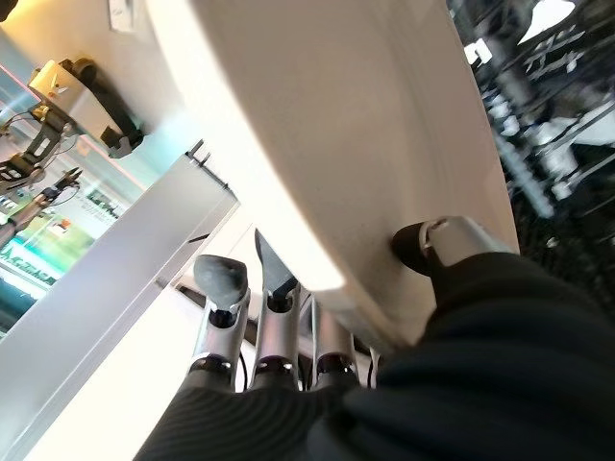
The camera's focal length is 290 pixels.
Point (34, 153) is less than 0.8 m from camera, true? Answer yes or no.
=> No.
